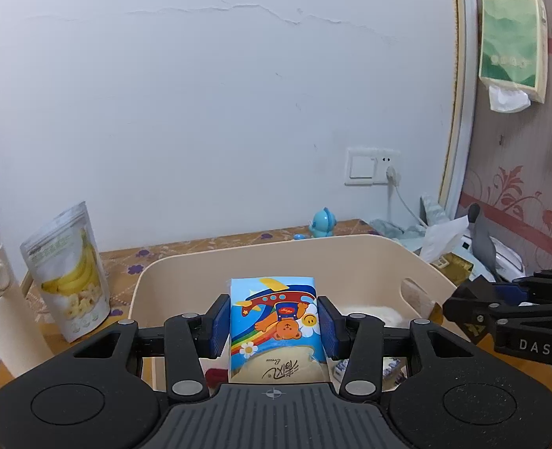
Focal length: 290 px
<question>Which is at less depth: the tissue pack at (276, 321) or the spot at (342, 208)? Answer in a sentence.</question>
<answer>Pretty sure it's the tissue pack at (276, 321).</answer>
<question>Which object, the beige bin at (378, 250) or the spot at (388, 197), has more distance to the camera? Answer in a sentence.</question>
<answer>The spot at (388, 197) sits farther back.</answer>
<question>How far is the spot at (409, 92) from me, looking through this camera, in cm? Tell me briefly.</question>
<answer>Depth: 64.1cm.</answer>
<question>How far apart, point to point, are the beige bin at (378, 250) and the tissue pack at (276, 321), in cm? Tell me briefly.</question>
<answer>Approximately 26.1cm.</answer>
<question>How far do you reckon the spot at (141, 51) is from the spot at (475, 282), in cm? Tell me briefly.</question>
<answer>Best guess: 55.4cm.</answer>
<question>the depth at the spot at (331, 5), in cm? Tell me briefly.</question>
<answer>48.2cm from the camera.</answer>
